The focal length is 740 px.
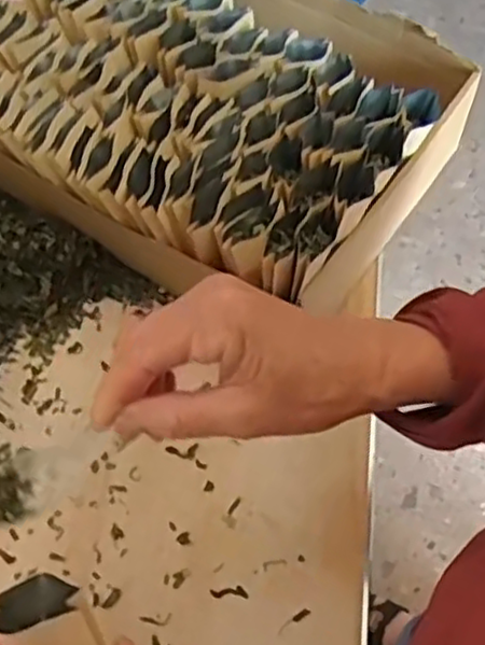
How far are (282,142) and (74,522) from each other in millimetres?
288

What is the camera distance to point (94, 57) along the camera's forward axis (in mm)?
564

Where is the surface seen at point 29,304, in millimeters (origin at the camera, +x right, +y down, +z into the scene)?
(-156, -12, 556)

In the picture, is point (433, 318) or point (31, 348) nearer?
point (433, 318)

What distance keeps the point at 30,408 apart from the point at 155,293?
4.95 inches

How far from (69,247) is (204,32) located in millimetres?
184

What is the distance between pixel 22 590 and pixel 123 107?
1.109ft

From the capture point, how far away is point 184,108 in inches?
21.06

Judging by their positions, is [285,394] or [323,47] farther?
[323,47]

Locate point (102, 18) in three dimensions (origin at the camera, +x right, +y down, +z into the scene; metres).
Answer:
(-0.102, -0.222, 0.573)

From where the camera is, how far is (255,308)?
304 millimetres

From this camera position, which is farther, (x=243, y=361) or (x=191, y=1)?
(x=191, y=1)

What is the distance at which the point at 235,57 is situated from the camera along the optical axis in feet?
1.788

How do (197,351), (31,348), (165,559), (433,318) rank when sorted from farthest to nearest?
(31,348) > (165,559) > (433,318) > (197,351)

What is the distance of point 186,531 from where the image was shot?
1.557 ft

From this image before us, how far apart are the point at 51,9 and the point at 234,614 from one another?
0.464 metres

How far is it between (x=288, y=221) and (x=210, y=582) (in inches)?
9.13

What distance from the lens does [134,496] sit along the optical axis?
0.487 m

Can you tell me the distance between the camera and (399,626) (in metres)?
1.093

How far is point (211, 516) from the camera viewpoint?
479 millimetres

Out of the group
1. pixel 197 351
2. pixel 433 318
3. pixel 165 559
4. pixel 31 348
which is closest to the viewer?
pixel 197 351

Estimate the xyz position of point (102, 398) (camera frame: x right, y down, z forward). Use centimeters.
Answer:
(-5.9, 3.3, 31.6)

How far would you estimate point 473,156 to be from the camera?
1643 mm
